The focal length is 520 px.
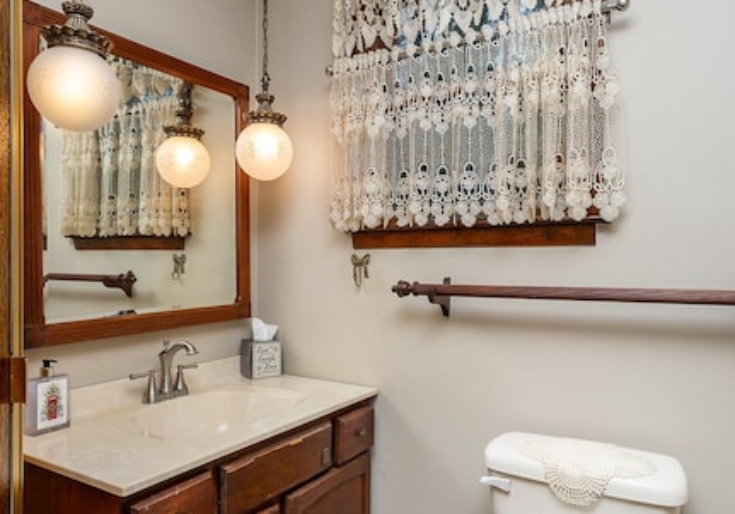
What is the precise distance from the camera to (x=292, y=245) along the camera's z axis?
81.0 inches

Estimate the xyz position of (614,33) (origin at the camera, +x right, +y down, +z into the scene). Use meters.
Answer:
(0.70, -0.63, 1.51)

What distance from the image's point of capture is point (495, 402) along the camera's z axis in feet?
5.43

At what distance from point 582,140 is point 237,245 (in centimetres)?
128

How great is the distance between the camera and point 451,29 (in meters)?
1.70

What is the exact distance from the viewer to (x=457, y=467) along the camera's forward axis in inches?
67.4

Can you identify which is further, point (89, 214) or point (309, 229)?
point (309, 229)

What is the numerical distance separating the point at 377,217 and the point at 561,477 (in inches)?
37.7

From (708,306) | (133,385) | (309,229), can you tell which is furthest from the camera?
(309,229)

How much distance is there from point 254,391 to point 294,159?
0.89 meters

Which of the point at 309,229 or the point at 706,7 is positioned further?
the point at 309,229

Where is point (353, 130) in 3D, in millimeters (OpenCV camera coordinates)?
(-49, -440, 1842)

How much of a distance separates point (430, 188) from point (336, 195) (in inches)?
14.2

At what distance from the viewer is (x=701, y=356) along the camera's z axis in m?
1.39

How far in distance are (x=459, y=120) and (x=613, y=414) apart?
0.98 m

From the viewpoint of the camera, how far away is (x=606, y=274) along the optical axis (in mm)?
1515

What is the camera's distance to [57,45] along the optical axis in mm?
1176

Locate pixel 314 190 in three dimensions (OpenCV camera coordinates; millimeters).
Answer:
(-204, -253, 2006)

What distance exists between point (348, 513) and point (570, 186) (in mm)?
1257

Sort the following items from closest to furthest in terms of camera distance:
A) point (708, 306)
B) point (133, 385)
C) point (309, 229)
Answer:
1. point (708, 306)
2. point (133, 385)
3. point (309, 229)

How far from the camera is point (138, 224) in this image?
1.72 metres

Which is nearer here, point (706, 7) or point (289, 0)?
point (706, 7)

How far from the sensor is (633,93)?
1482 millimetres
